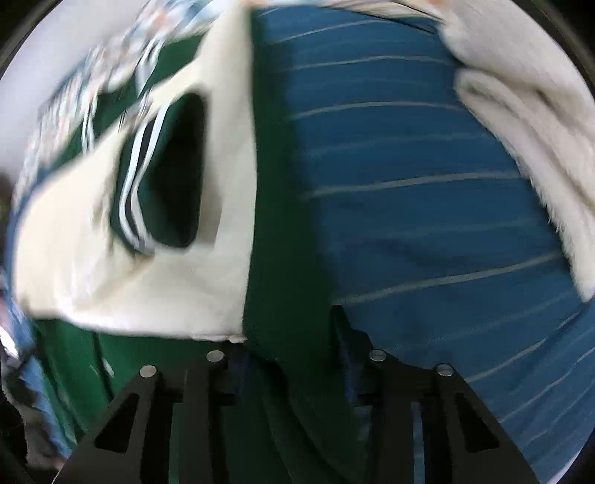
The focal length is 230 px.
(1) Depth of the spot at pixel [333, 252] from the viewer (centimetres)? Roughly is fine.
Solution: 12 cm
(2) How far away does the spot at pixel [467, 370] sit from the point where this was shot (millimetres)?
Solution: 92 mm
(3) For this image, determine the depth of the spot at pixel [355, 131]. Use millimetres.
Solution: 126 mm
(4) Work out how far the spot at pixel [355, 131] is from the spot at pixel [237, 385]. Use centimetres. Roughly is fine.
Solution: 15 cm
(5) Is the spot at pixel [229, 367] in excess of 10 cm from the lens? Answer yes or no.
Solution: no
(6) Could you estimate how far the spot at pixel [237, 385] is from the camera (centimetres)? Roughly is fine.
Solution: 7 cm
